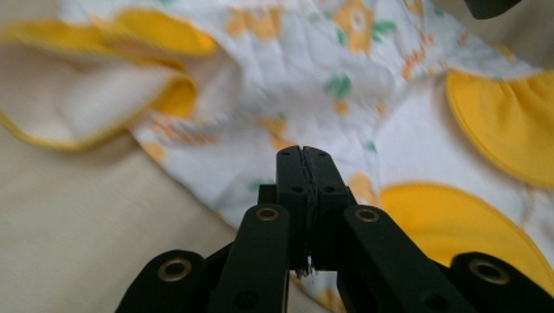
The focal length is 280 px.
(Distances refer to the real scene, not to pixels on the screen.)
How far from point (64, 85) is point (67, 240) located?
0.067 meters

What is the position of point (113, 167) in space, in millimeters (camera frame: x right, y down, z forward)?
(-69, 5, 119)

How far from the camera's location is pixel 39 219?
10.9 centimetres

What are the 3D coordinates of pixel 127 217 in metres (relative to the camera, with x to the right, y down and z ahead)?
(-0.060, 0.024, 0.114)

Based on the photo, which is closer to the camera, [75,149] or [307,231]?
[307,231]

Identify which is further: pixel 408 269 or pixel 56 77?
pixel 56 77

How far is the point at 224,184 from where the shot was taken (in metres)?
0.100

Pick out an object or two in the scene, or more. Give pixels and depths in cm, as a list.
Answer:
- yellow-bound hem (72, 144): 11.8 cm

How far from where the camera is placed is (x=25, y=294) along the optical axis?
0.100 metres

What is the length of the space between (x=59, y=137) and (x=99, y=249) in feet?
0.169

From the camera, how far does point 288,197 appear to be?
0.076m

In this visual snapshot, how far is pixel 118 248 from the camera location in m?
0.109

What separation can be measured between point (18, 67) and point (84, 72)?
0.120 feet

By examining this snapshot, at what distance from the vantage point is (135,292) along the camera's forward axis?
0.172 ft

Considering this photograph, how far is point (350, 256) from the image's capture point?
0.218 feet

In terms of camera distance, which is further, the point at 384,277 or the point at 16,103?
the point at 16,103

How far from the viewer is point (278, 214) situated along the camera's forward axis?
0.069 meters

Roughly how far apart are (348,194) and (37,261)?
0.375 ft
